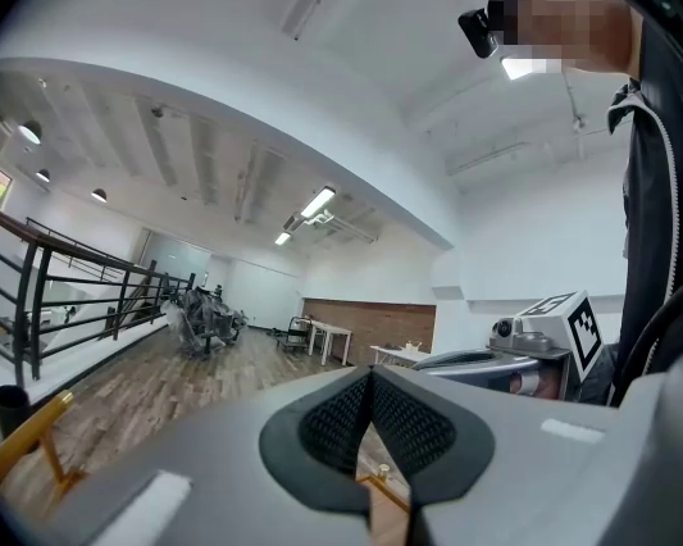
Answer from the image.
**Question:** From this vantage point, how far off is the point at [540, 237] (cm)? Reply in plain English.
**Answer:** That's 140 cm.

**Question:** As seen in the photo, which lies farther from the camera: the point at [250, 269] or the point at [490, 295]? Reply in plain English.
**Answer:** the point at [250, 269]

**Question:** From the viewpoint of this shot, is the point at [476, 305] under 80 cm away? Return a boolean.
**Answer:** False

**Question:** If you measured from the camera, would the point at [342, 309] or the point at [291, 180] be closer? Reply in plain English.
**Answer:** The point at [291, 180] is closer to the camera.

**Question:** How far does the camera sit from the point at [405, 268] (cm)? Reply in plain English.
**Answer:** It's 314 cm away.

